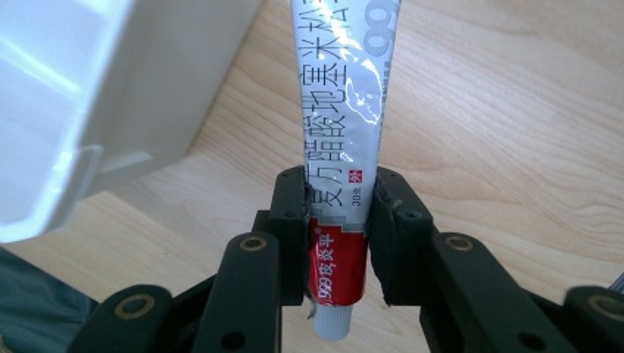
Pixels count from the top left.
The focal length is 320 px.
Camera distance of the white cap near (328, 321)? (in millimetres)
Roughly 113 millimetres.

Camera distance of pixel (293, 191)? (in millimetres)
That's 89 millimetres.

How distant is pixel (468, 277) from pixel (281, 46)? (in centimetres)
Best guess: 19.6 centimetres.

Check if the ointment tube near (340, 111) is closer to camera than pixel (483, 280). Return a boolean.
false

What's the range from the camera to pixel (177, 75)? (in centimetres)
Its depth is about 16.1 centimetres.

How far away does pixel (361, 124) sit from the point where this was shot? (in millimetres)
Maybe 84 millimetres.

